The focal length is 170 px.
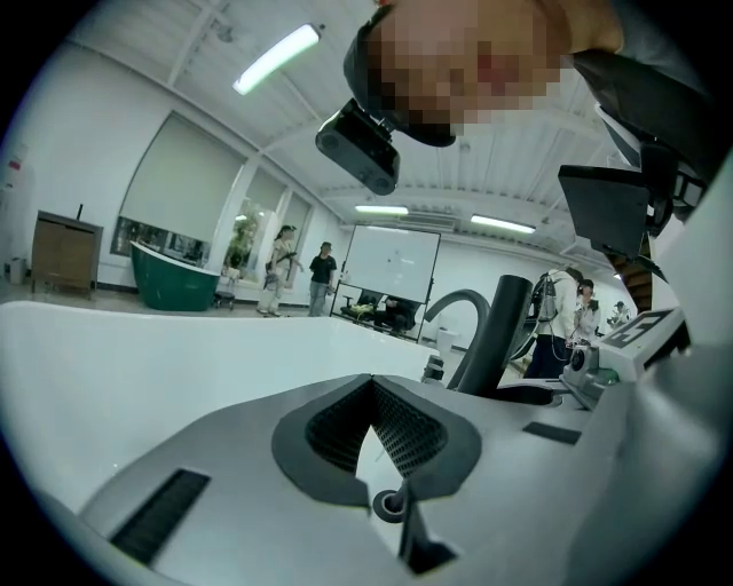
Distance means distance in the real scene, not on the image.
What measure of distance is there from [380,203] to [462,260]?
2266 millimetres

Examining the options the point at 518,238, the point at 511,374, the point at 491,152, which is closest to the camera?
the point at 491,152

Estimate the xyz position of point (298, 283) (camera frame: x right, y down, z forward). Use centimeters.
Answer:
(-168.2, -21.0, 398.5)

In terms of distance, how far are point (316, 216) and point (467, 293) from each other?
14.231 feet

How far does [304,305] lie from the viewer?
4340 mm

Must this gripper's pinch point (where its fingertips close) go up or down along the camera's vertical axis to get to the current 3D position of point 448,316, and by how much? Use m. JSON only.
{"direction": "down", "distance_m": 0.508}

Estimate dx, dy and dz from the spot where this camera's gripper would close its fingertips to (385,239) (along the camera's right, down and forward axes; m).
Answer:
(0.217, -0.738, 2.085)

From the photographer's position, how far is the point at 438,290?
12.619ft

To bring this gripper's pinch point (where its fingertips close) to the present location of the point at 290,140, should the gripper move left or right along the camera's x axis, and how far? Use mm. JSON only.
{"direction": "left", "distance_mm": 1152}

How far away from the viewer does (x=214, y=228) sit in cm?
221.0

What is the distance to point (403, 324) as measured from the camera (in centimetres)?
271.7

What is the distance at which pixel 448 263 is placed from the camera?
379.3 centimetres

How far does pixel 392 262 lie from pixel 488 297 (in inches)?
107.98

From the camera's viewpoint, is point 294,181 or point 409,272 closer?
point 409,272

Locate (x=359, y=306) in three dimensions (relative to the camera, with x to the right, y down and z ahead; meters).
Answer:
(-0.150, 0.235, 2.822)

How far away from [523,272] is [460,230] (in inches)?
70.42

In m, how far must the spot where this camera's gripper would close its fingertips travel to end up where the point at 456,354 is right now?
3.832

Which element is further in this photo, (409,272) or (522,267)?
(522,267)

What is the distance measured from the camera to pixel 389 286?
211.9 centimetres

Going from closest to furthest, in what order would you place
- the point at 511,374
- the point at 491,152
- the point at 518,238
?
the point at 491,152 < the point at 511,374 < the point at 518,238

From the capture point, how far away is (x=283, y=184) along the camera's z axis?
304.6cm

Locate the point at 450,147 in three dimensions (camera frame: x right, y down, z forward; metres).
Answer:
(1.074, -1.893, 1.727)

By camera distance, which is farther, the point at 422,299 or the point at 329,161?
the point at 329,161

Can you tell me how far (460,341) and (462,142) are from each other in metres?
3.696

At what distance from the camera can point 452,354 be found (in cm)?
318.1

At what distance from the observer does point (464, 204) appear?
101.31 inches

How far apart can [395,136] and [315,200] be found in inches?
100.39
